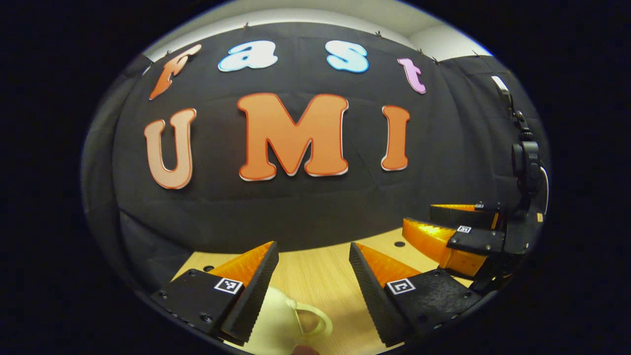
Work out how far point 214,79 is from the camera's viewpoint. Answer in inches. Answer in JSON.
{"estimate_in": 12.9}
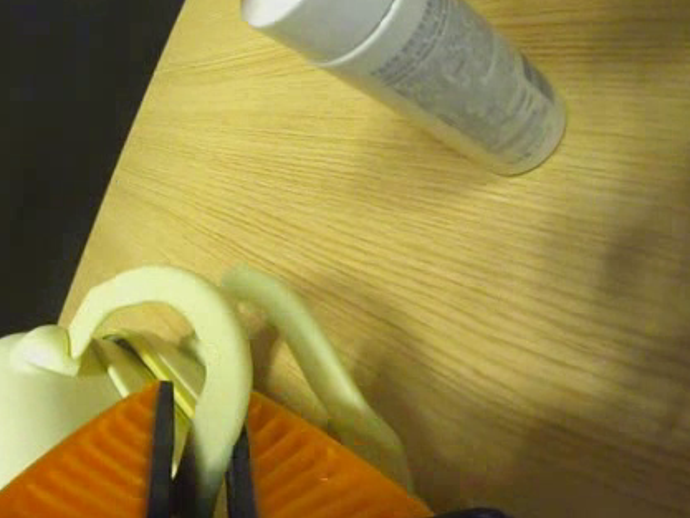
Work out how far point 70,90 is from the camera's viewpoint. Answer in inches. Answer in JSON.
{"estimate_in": 19.7}
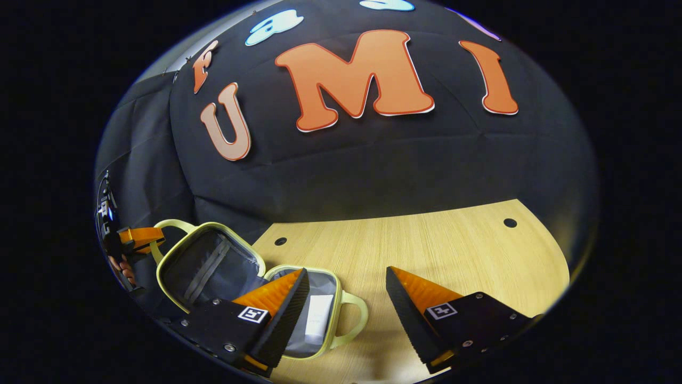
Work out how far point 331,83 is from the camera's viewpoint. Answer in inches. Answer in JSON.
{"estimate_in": 12.6}
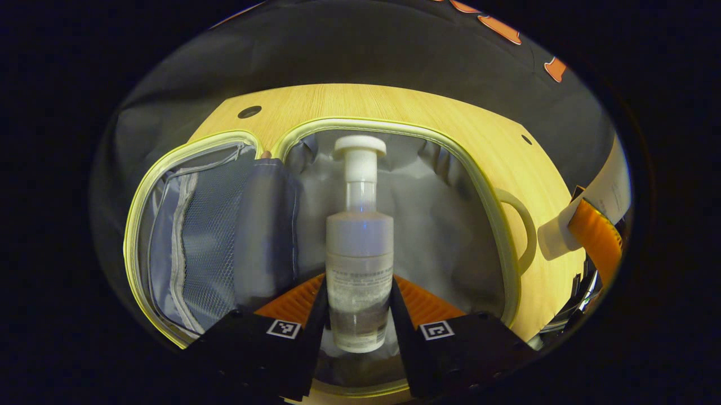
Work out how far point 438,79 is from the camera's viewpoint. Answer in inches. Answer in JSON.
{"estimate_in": 16.2}
